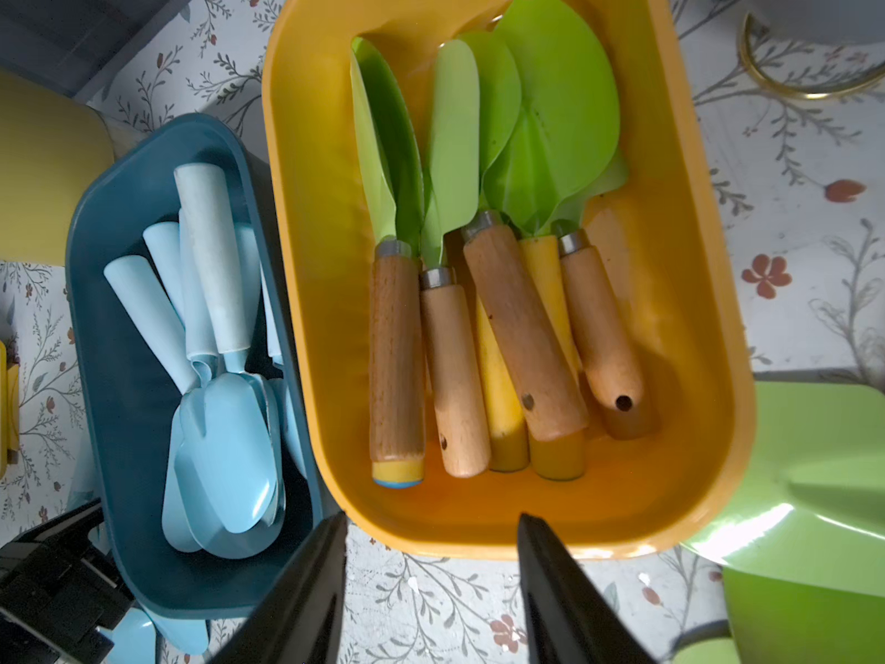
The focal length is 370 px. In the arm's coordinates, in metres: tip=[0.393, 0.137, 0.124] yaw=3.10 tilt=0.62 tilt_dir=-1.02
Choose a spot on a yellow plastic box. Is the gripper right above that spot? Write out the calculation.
Yellow plastic box: at (656, 485)
Going straight down, the gripper lands at: (505, 451)
Offset right in the picture: about 0.058 m
Offset up in the picture: about -0.002 m
Picture right, in the arm's axes = (cos(yaw), sin(yaw)) = (cos(3.10), sin(3.10)) = (-0.999, 0.042)
Picture up, in the arm's axes = (-sin(yaw), cos(yaw)) = (-0.042, -0.999)
Move = offset right * picture right + offset up * picture up = 0.058 * (-0.999, 0.042) + (-0.002) * (-0.042, -0.999) = (-0.058, 0.004) m
New position = tip + move = (0.393, 0.137) + (-0.058, 0.004) = (0.335, 0.141) m
Length of the move = sqrt((-0.058)^2 + 0.004^2) = 0.058 m
Lined up (within 0.02 m)? 0.058 >= 0.02, so no
